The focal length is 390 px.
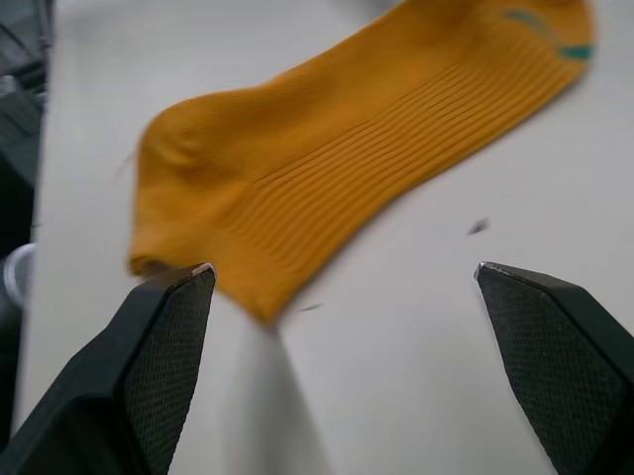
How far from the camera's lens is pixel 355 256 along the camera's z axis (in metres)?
0.126

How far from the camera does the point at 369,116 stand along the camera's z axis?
5.93 inches

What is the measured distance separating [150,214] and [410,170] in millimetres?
95

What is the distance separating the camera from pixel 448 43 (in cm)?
17.0

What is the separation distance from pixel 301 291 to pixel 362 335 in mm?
24

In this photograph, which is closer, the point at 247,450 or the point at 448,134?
the point at 247,450

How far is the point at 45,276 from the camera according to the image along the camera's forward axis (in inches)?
5.91

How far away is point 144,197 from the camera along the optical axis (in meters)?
0.143

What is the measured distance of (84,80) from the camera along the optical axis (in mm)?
218

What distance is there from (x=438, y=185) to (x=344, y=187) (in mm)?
33

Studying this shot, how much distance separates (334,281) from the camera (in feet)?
0.403

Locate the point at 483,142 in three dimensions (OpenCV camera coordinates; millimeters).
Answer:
(62, -35, 141)

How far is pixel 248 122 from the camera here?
0.152 m

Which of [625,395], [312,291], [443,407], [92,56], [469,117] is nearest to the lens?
[625,395]

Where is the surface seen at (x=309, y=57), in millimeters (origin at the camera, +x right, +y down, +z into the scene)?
(-3, -87, 187)

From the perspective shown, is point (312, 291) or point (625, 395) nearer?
point (625, 395)

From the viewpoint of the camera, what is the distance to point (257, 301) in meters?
0.121

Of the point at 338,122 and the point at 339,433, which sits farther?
the point at 338,122

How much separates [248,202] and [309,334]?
0.054 m

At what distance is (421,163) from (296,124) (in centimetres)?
5.3

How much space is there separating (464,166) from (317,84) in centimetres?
7.1

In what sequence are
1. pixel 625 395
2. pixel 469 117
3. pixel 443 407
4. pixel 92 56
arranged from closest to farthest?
pixel 625 395, pixel 443 407, pixel 469 117, pixel 92 56

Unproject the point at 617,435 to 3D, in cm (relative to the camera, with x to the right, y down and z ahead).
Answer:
(4.5, 3.0, 5.7)
